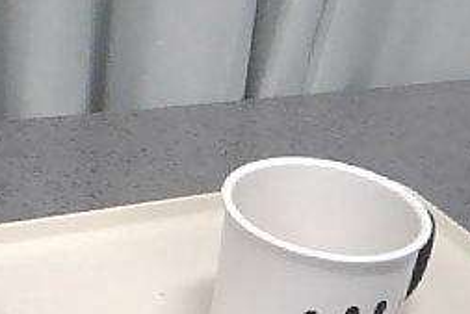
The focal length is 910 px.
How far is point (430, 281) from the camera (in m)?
0.525
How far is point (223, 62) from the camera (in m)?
0.709
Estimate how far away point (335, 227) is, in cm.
44.1
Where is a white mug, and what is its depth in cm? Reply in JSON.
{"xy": [298, 229], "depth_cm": 44.1}
